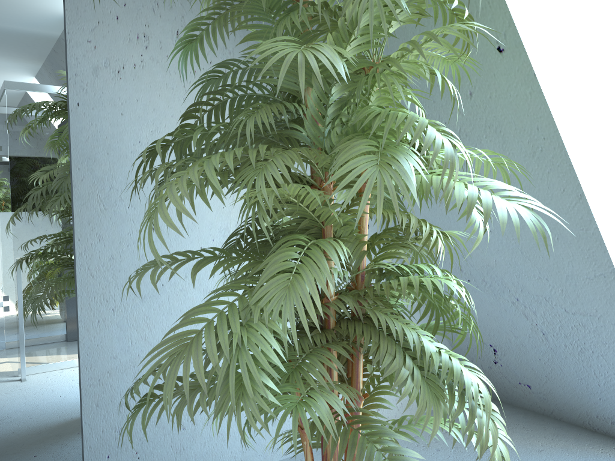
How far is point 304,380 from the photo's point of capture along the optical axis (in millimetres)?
1134

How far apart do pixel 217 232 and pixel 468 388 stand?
4.73 ft

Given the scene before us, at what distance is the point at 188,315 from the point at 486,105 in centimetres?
130

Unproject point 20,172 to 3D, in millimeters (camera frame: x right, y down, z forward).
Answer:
(-992, -200, 1842)

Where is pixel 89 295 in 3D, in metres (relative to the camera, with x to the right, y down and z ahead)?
(-0.80, 0.24, 1.96)

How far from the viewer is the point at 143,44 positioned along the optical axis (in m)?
2.06

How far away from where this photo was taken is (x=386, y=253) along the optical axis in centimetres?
133

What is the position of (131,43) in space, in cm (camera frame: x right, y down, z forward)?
(-67, -71, 203)

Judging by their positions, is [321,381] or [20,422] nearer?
[321,381]

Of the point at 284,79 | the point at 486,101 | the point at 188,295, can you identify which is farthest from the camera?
the point at 188,295

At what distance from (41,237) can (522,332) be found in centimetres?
210

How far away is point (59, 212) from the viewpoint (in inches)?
75.3

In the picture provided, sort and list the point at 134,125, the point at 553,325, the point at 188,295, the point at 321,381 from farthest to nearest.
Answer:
1. the point at 553,325
2. the point at 188,295
3. the point at 134,125
4. the point at 321,381

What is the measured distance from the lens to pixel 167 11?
2.11m

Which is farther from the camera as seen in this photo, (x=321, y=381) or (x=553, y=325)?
(x=553, y=325)

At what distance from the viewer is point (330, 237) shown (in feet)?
3.69

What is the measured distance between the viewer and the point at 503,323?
256cm

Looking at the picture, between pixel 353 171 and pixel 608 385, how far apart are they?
209cm

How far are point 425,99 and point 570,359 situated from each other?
4.48 ft

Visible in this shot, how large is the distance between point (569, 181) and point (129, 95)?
5.28ft

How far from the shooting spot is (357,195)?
124 centimetres

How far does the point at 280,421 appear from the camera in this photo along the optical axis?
0.95 meters

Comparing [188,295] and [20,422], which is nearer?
[20,422]
